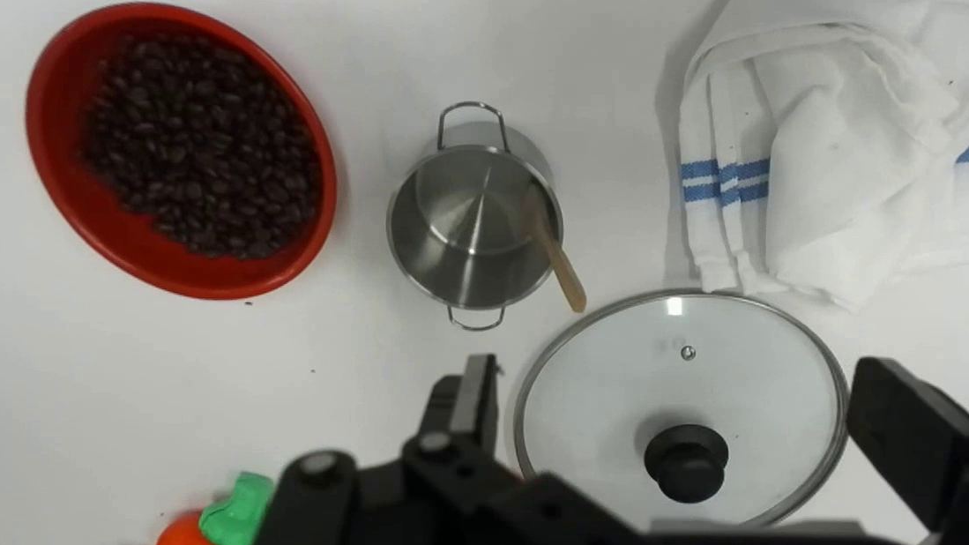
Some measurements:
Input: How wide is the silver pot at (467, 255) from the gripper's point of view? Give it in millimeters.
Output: approximately 108 mm
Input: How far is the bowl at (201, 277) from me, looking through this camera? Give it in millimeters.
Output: approximately 396 mm
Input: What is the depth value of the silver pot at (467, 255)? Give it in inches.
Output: approximately 16.5 in
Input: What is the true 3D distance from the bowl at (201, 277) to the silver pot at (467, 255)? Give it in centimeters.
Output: approximately 16.2 cm
